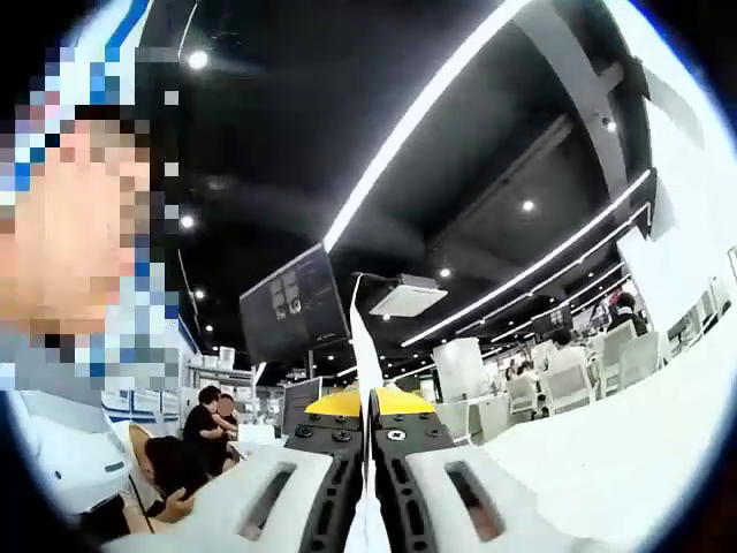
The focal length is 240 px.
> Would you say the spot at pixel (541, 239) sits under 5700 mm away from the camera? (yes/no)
yes
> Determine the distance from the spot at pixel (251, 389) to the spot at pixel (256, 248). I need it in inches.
about 121.0 in
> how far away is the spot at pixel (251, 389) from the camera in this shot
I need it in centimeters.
about 415.4 cm
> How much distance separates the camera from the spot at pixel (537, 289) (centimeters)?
about 466.6 cm
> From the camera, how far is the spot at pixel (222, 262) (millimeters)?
about 2984 mm
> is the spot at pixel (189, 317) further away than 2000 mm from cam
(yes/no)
yes
